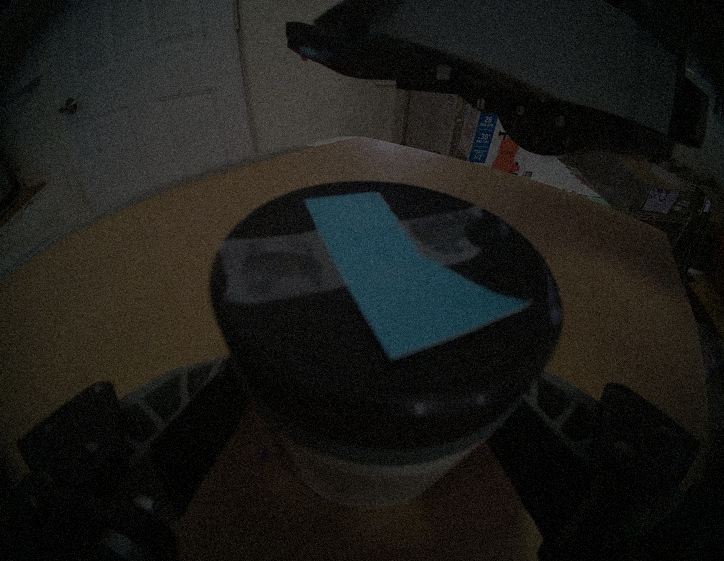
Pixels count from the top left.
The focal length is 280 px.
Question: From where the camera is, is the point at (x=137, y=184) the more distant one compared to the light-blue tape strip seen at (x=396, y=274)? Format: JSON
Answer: {"result": true}

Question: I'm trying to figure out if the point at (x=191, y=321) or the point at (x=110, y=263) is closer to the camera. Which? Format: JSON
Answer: {"result": "point at (x=191, y=321)"}

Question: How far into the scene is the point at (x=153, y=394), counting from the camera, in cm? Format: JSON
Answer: {"result_cm": 6.5}

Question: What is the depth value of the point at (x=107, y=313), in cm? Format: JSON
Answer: {"result_cm": 13.6}

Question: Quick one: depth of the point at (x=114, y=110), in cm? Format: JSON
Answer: {"result_cm": 80.9}

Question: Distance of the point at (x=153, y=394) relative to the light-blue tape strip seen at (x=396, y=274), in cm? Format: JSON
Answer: {"result_cm": 7.1}

